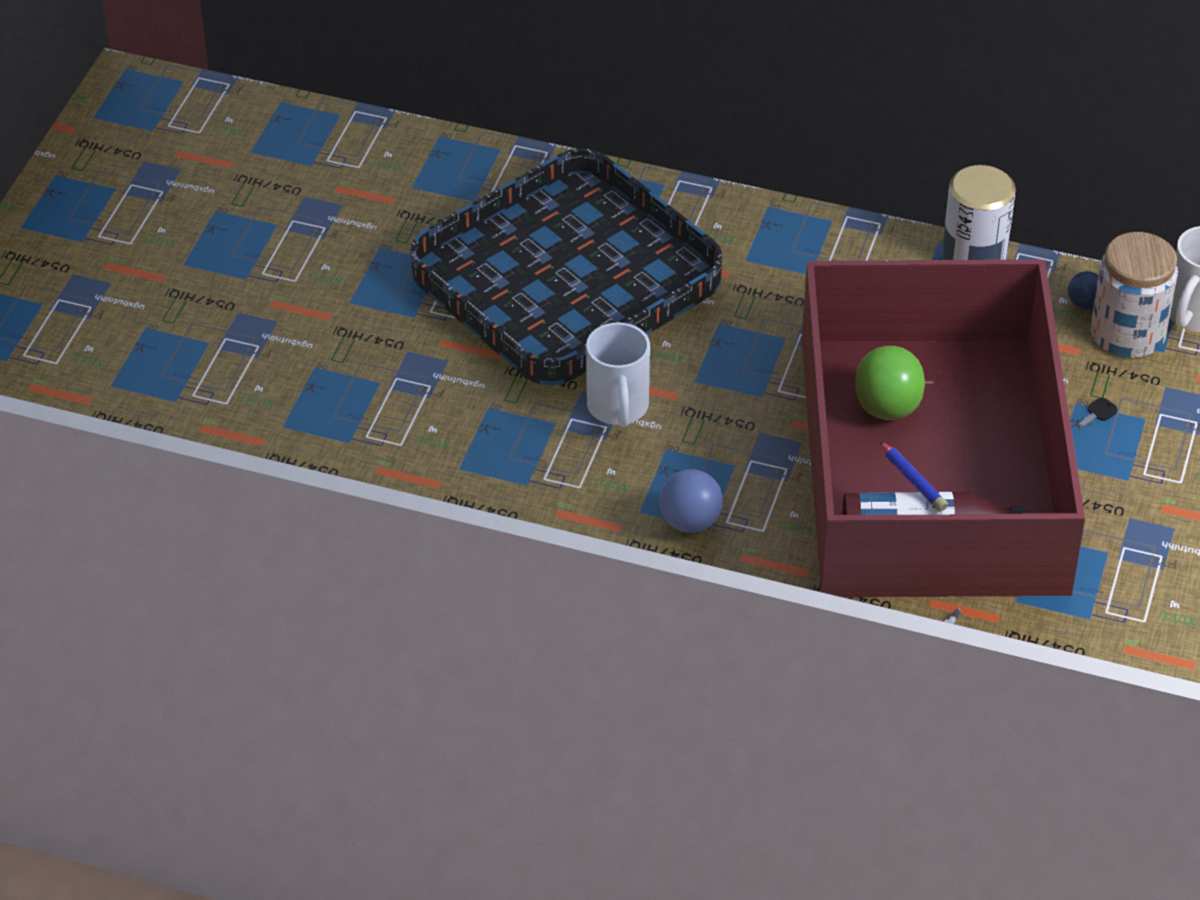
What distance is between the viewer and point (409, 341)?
3485mm

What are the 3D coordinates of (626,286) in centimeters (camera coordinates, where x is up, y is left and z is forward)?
(18.6, -3.0, 354.1)

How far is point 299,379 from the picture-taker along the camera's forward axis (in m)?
3.444

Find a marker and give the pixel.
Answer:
[915, 478]

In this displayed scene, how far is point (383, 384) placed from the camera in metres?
3.439

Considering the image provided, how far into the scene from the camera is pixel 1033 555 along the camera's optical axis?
3.183 metres

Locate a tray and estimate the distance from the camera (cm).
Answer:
[564,263], 356.7 cm

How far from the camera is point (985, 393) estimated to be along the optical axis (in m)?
3.426

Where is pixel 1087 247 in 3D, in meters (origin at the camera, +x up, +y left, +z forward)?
(0.259, -0.623, 3.985)

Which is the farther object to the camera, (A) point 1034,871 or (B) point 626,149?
(B) point 626,149

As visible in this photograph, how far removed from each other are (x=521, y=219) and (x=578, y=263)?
0.100 m

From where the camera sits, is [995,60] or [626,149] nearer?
[995,60]

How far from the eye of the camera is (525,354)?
11.219 ft

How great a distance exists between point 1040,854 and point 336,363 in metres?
0.942

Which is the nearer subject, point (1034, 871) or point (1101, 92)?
point (1034, 871)

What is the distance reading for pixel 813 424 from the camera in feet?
10.891

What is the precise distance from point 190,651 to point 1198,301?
1.178m

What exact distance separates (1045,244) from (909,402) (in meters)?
0.725

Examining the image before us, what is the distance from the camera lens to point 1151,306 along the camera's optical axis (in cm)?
340.5
